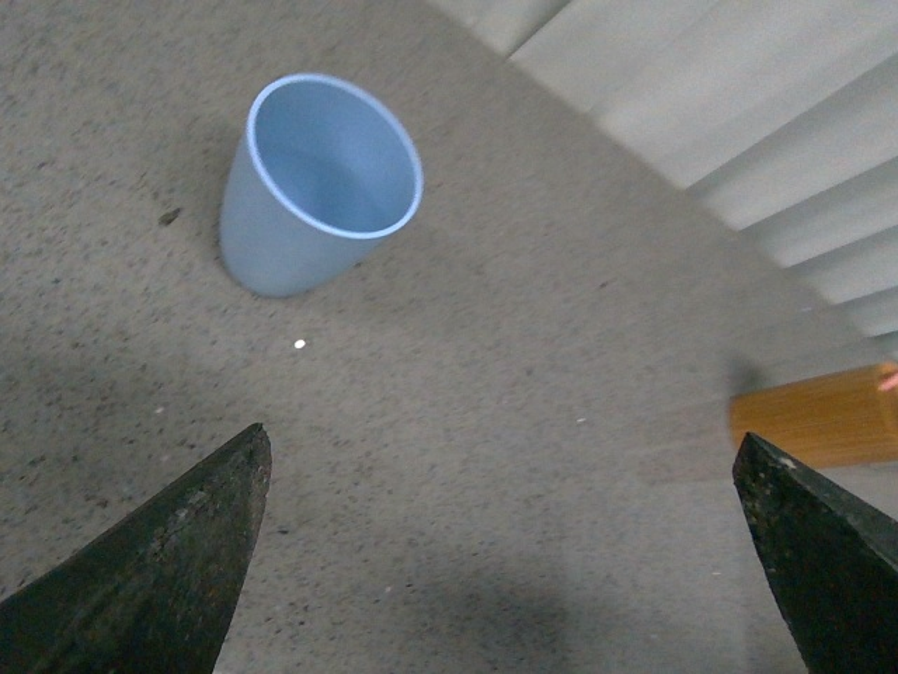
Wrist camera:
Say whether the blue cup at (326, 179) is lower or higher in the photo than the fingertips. Higher
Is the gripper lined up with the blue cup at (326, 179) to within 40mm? No
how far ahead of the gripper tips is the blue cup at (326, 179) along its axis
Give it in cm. 22.3cm
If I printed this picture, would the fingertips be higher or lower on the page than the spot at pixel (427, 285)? Lower
